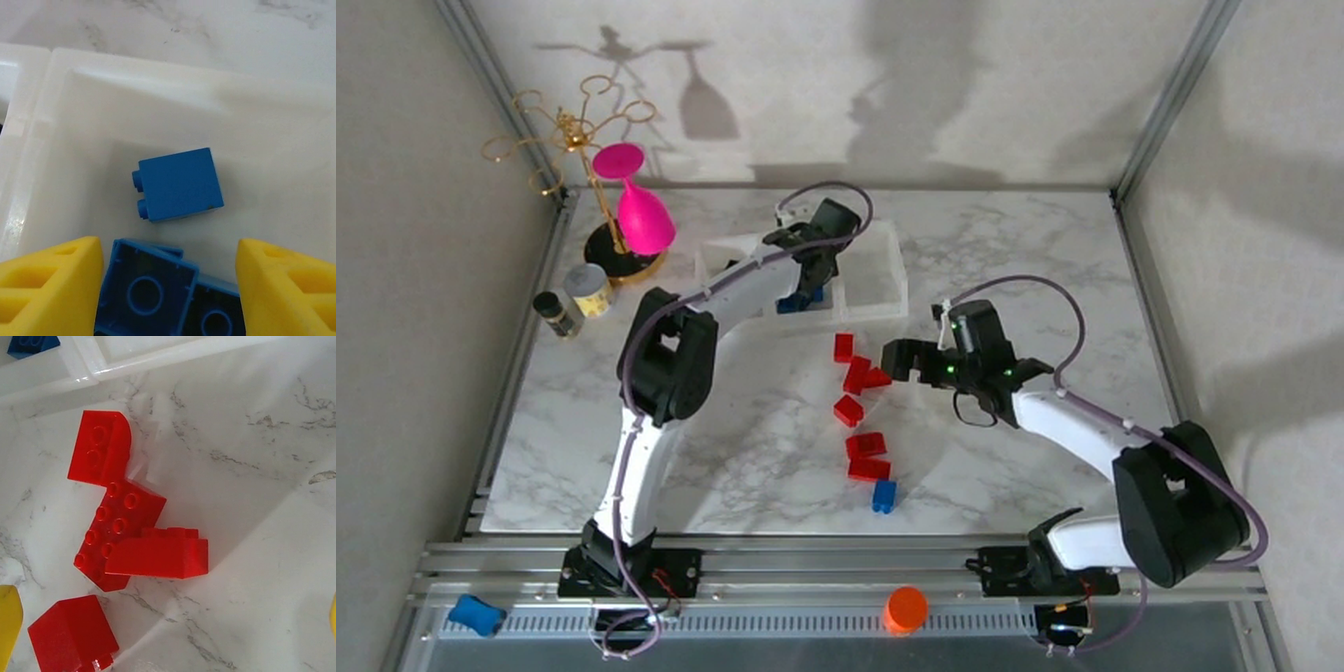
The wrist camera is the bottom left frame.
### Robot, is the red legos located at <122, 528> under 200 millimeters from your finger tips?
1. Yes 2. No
1.

